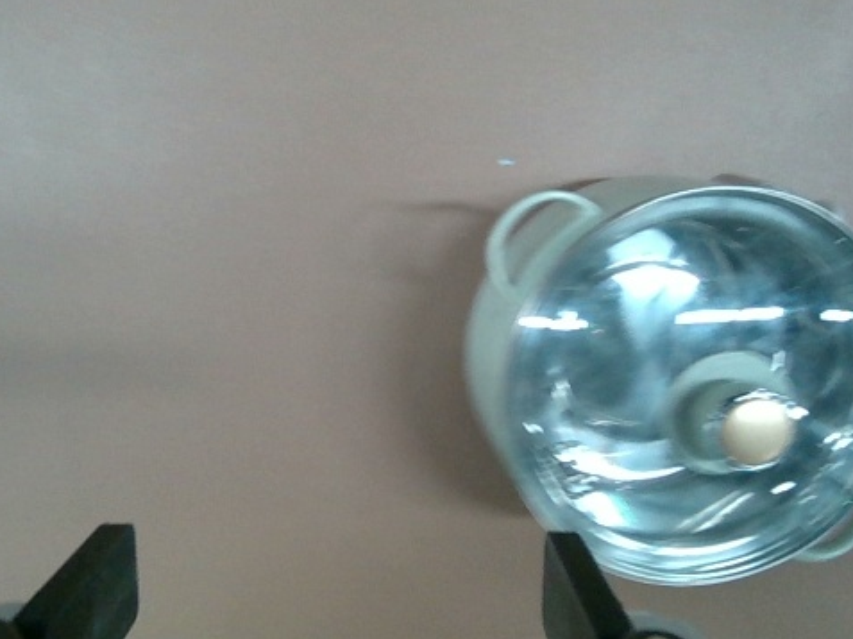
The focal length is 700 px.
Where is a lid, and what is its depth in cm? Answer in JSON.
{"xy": [710, 369], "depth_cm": 35.9}
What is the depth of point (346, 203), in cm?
50.9
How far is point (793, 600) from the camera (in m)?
0.575
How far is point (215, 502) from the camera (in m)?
0.549
